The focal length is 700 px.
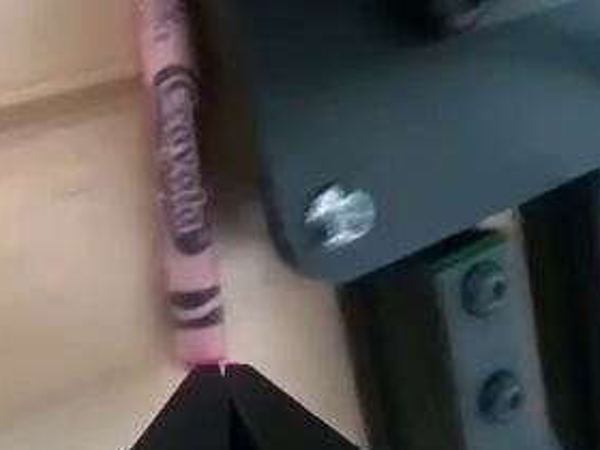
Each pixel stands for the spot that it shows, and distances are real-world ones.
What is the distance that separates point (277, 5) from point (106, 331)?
0.06 metres

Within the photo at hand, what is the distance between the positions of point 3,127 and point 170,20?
3.1 centimetres

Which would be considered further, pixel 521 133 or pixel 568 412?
pixel 568 412

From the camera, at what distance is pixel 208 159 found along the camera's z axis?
0.12 metres

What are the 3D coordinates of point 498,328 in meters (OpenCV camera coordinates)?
(0.033, 0.018, 0.126)

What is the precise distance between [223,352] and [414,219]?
3.8 centimetres

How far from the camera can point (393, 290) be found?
0.12 m

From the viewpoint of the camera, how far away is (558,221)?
0.14 meters

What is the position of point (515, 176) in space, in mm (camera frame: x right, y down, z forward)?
(34, -8, 123)

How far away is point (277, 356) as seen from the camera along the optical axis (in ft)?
0.42

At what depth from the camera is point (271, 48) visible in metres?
0.10

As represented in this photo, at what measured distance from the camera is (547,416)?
14.2 centimetres

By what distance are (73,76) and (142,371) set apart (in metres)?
0.05

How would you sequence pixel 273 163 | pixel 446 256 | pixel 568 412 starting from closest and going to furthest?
pixel 273 163 → pixel 446 256 → pixel 568 412

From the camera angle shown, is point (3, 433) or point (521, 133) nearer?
point (3, 433)

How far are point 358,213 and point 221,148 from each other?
2.7cm

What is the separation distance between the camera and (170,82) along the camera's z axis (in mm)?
109

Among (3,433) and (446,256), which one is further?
(446,256)

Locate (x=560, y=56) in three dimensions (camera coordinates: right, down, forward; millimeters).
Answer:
(41, -27, 124)

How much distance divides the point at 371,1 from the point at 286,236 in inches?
1.40

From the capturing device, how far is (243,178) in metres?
0.12

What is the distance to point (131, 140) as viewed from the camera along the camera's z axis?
0.357 feet

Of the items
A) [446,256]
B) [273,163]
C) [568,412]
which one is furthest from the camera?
[568,412]
